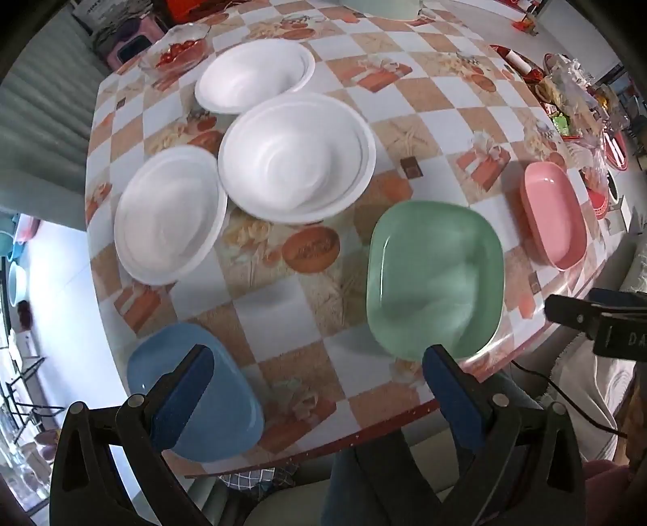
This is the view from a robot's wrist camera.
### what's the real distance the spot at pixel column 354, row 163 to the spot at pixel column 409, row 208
Around 6.7 cm

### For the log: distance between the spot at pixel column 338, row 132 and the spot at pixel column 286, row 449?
Around 33.3 cm

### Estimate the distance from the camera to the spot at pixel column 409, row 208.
Around 22.0 cm

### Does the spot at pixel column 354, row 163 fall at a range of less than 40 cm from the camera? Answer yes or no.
Yes

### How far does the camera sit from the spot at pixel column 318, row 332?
Around 23.5 cm

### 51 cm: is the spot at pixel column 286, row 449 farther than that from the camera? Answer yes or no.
No

